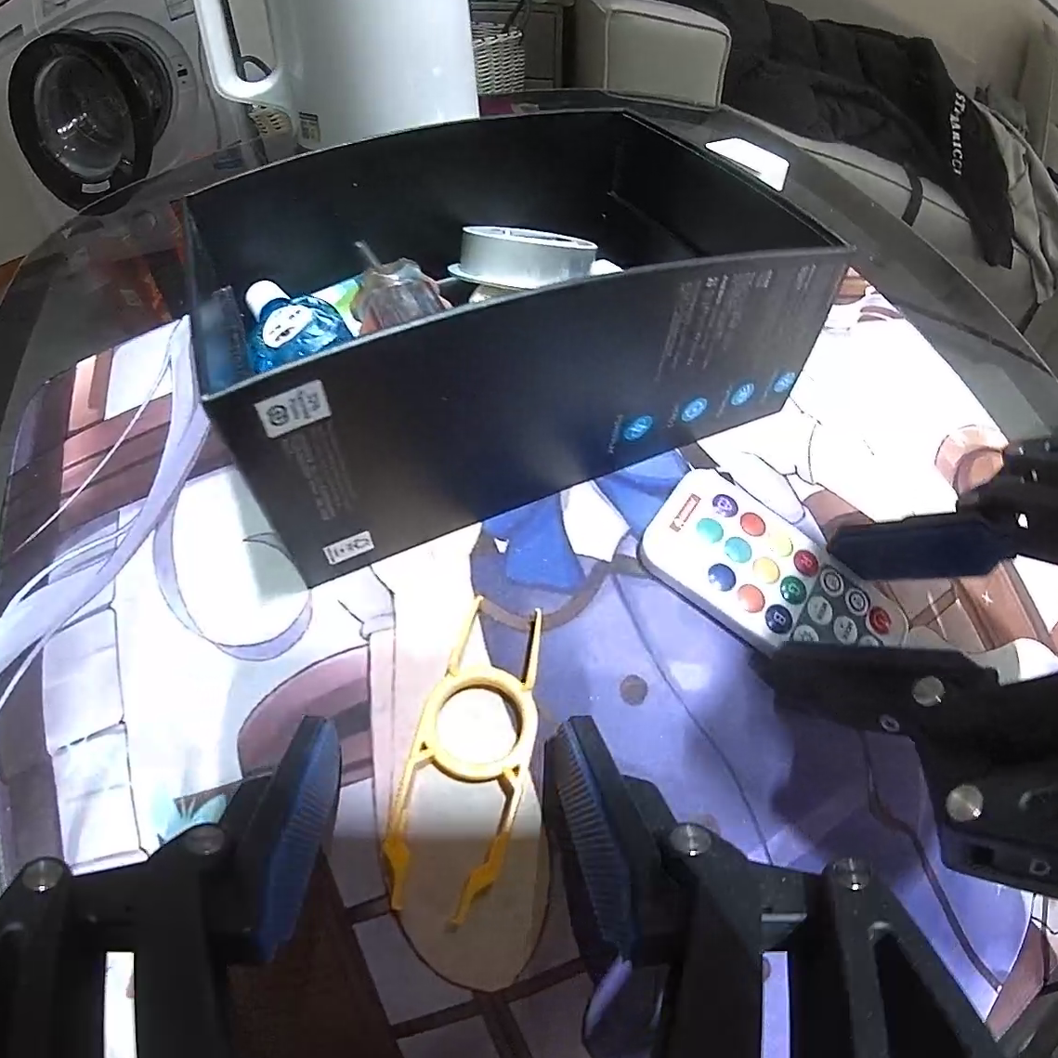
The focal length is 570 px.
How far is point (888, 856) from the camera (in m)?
0.107
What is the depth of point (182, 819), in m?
0.127
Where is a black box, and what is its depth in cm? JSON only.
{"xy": [391, 440], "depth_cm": 12.0}
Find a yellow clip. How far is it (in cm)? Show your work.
Pixel: (509, 771)
Edge pixels: (413, 744), (527, 779)
Apparent span = sqrt((527 - 413)**2 + (779 - 744)**2) = 119 px
True span ~ 2.9 cm
Depth = focal length * true span / apparent span = 570 * 2.9 / 119 = 13.9 cm
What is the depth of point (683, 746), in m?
0.129
